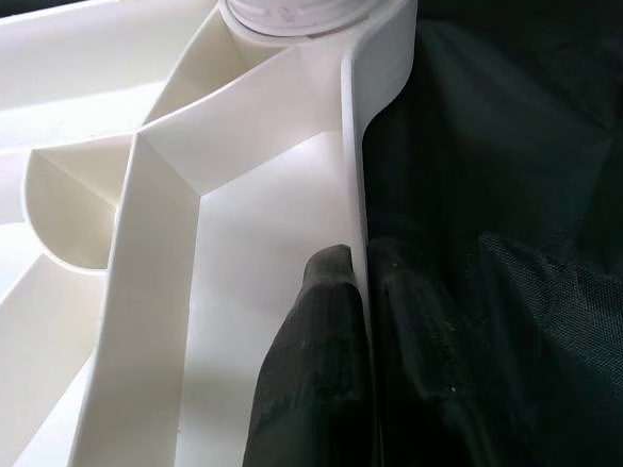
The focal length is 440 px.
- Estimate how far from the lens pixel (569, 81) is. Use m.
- 0.125 metres
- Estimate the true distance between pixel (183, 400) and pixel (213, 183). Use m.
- 0.069 metres
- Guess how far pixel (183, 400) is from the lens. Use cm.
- 11.6 centimetres
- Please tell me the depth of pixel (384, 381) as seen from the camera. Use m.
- 0.062 metres
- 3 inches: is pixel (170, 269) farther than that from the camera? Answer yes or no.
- Yes
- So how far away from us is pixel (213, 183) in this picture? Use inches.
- 5.8 inches
